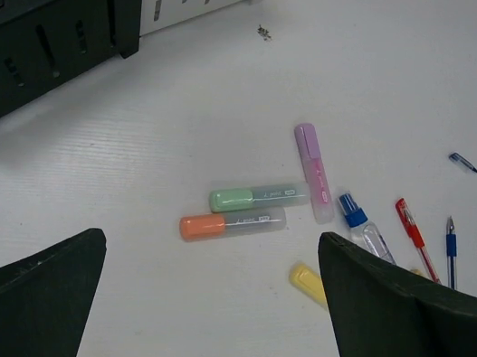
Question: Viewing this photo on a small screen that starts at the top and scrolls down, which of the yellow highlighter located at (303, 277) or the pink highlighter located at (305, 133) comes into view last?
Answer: The yellow highlighter

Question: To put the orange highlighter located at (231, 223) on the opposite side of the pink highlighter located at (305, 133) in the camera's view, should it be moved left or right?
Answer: Right

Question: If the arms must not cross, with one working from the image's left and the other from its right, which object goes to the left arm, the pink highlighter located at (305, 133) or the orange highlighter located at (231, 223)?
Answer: The orange highlighter

